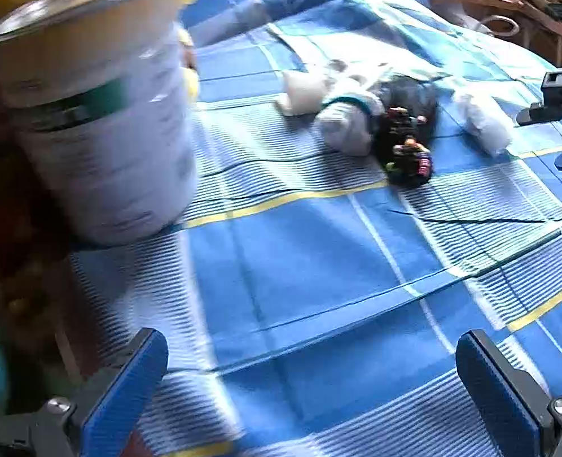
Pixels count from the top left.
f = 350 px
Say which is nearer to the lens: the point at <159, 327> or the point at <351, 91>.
Looks like the point at <159, 327>.

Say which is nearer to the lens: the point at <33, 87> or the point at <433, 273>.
Looks like the point at <33, 87>.

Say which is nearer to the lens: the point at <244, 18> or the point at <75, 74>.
Looks like the point at <75, 74>.

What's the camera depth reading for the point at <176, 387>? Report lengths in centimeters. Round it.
Approximately 17 cm.

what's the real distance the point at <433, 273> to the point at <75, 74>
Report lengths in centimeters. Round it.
Roughly 25 cm in a straight line.

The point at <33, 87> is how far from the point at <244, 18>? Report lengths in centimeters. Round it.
About 47 cm, straight-line.

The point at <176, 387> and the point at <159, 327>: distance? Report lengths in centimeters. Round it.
Just about 4 cm.

